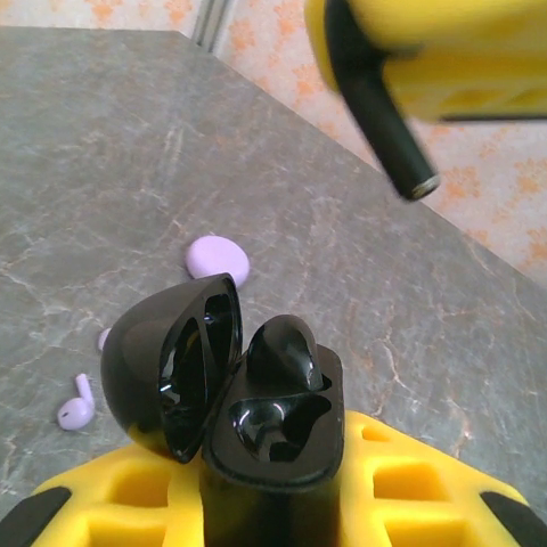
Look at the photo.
* **the black earbud at (284, 348) real width:** 1.2 cm.
* **distance camera to the black earbud at (284, 348):** 7.7 cm.
